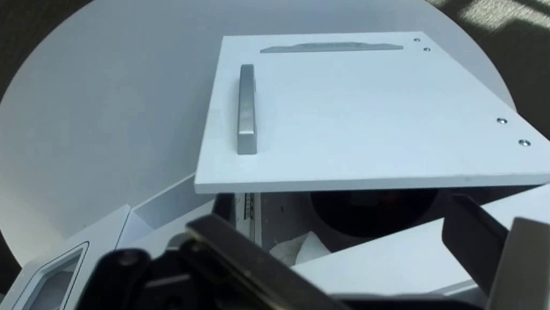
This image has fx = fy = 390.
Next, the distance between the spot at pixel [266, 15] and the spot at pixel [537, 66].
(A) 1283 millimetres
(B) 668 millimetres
(A)
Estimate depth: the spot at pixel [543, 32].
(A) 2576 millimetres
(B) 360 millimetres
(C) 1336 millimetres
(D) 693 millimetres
(C)
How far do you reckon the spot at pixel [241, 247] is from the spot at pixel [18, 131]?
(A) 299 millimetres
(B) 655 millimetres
(B)
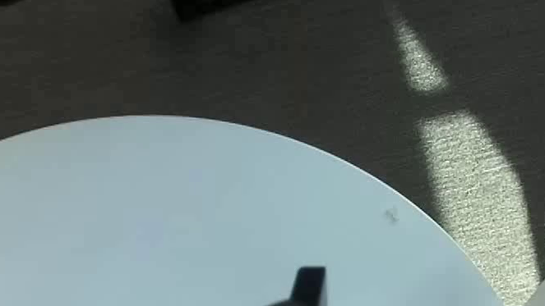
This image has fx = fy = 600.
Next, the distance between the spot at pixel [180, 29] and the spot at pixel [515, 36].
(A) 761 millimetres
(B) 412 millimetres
(A)
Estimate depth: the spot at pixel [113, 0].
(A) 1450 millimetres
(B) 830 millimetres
(A)
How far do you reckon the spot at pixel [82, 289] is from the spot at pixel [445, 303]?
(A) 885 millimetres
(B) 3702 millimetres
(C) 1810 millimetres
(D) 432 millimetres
(D)
